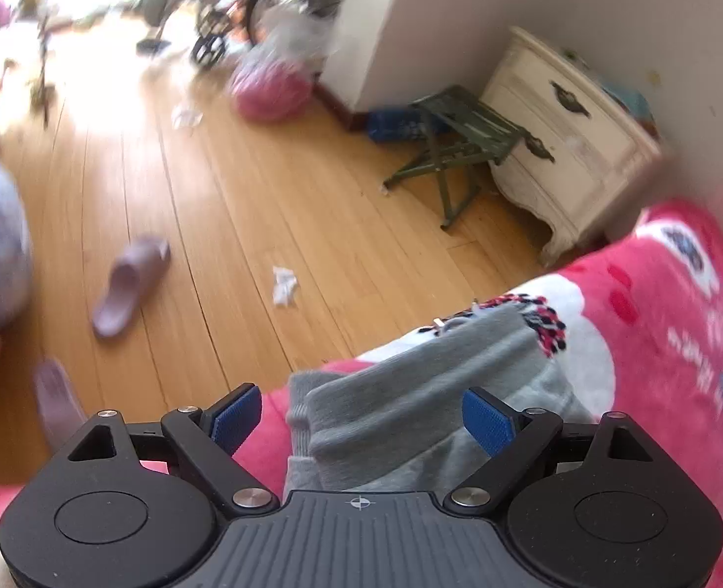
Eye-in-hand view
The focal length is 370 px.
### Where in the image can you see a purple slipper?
(129,286)

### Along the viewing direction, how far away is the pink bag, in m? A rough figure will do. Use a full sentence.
Seen from the camera, the pink bag lies at a depth of 0.96 m.

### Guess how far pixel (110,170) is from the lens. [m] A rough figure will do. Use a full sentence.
Pixel (110,170) is at a depth of 0.80 m.

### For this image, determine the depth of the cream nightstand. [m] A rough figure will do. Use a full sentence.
The cream nightstand sits 0.82 m from the camera.

